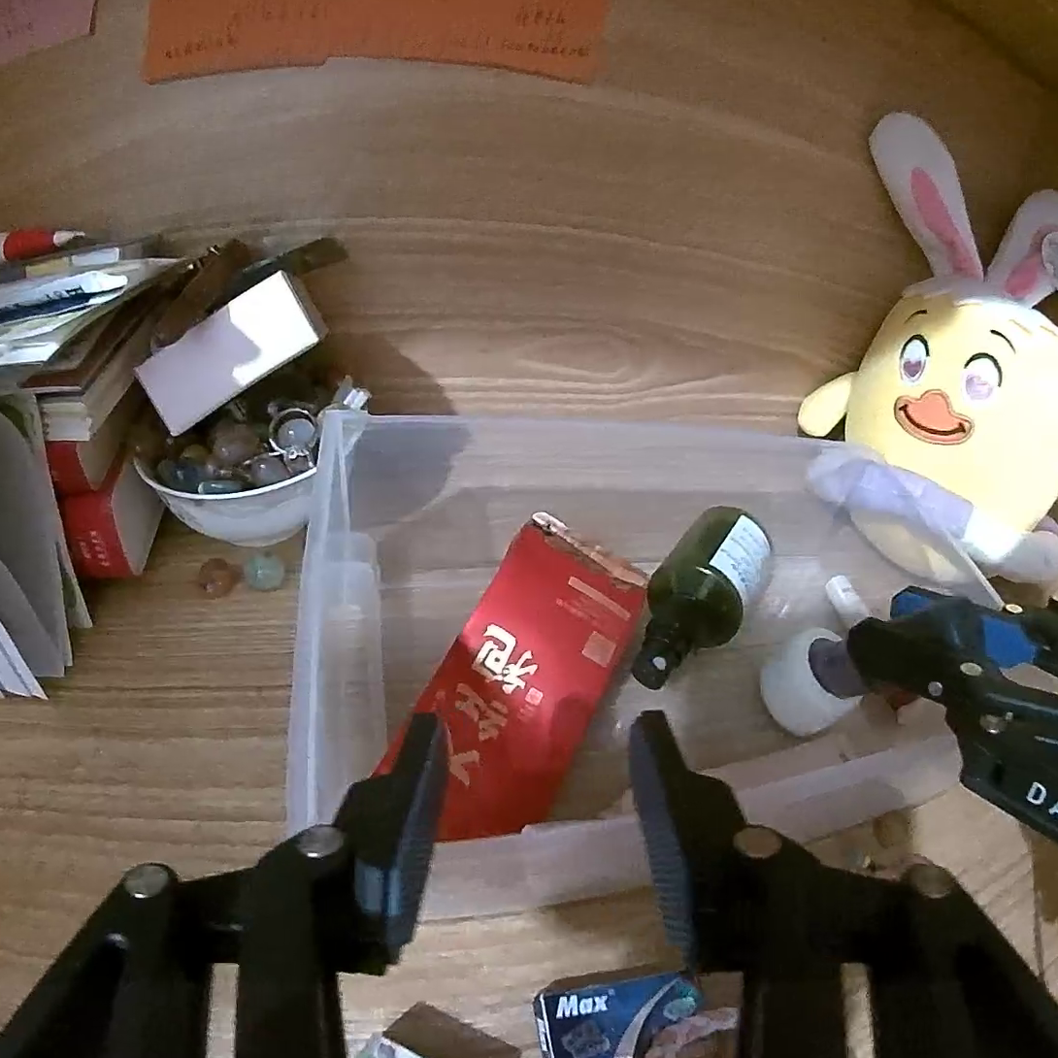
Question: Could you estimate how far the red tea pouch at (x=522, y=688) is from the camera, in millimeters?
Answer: 205 millimeters.

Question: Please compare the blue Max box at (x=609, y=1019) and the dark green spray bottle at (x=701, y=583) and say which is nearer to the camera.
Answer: The blue Max box.

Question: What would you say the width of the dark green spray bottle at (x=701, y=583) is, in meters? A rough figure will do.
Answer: 0.04 meters.

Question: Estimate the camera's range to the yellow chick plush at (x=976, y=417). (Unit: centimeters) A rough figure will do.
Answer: 24 centimeters.

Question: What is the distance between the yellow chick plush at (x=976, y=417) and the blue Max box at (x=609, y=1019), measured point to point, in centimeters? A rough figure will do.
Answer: 31 centimeters.

